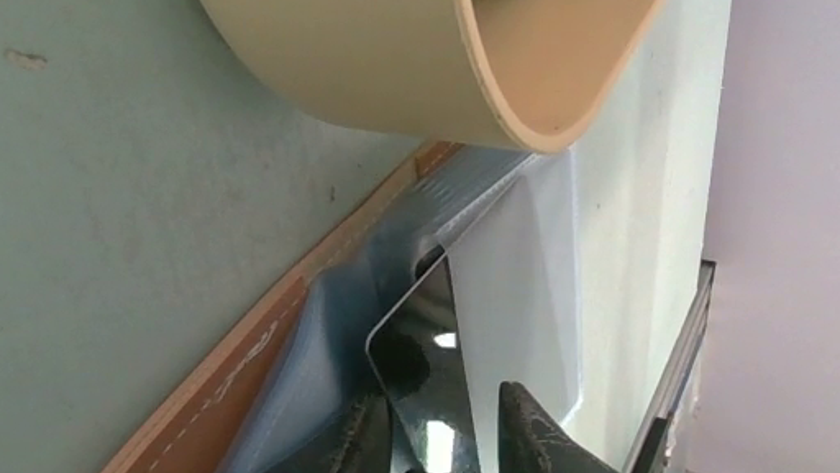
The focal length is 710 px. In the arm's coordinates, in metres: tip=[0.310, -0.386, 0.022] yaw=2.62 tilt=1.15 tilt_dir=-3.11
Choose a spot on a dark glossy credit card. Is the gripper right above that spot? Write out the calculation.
Dark glossy credit card: at (424, 357)
Spot straight below the gripper: (434, 392)
Gap right in the image ≈ -0.003 m
Gap up in the image ≈ 0.010 m
Image right, in the arm's axes = (cos(yaw), sin(yaw)) = (cos(2.62), sin(2.62)) = (-0.867, 0.498)
Image up, in the arm's axes = (-sin(yaw), cos(yaw)) = (-0.498, -0.867)
Move = gap right × image right + gap up × image up = -0.003 × (-0.867, 0.498) + 0.010 × (-0.498, -0.867) = (-0.002, -0.010) m
New position = tip + move = (0.310, -0.386) + (-0.002, -0.010) = (0.308, -0.396) m
Length of the move = √((-0.002)² + (-0.010)²) = 0.010 m
Lined up (within 0.02 m)? 0.010 < 0.02, so yes
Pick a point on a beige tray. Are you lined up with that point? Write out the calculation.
Beige tray: at (404, 45)
Spot straight below the gripper: (434, 392)
Gap right in the image ≈ -0.046 m
Gap up in the image ≈ 0.069 m
Image right, in the arm's axes = (cos(yaw), sin(yaw)) = (cos(2.62), sin(2.62)) = (-0.867, 0.498)
Image up, in the arm's axes = (-sin(yaw), cos(yaw)) = (-0.498, -0.867)
Move = gap right × image right + gap up × image up = -0.046 × (-0.867, 0.498) + 0.069 × (-0.498, -0.867) = (0.006, -0.083) m
New position = tip + move = (0.310, -0.386) + (0.006, -0.083) = (0.316, -0.469) m
Length of the move = √(0.006² + (-0.083)²) = 0.083 m
Lined up (within 0.02 m)? 0.083 ≥ 0.02, so no
